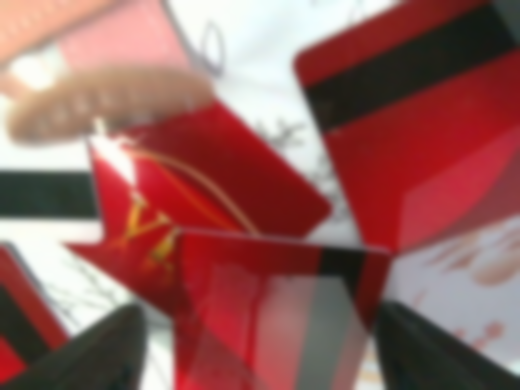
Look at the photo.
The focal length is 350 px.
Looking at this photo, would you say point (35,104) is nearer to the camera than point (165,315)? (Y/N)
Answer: Y
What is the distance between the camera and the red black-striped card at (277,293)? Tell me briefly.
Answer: It's 9 cm away.
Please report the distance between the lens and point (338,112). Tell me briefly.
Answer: It's about 7 cm away.
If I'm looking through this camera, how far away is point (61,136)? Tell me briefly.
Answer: I'd say 8 cm.
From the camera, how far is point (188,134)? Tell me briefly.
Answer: That's 8 cm.
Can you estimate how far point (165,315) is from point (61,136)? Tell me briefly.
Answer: Estimated: 5 cm.
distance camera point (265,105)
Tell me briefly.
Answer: I'd say 7 cm.
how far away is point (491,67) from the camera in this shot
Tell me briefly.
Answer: Roughly 7 cm.
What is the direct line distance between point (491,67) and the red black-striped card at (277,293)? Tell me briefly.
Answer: That's roughly 7 cm.
